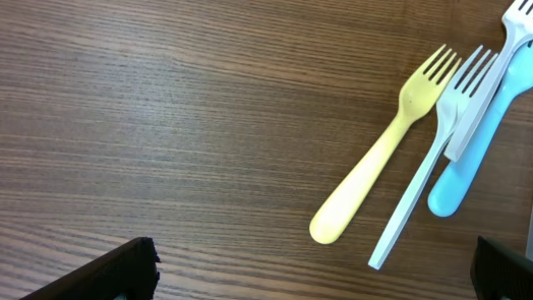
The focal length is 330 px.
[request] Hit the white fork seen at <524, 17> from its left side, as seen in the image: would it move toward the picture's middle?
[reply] no
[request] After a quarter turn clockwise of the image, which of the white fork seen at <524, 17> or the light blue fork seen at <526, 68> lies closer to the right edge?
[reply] the white fork
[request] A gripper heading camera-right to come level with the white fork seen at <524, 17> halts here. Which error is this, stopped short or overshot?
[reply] stopped short
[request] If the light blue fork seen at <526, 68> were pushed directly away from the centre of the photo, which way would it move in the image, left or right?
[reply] right
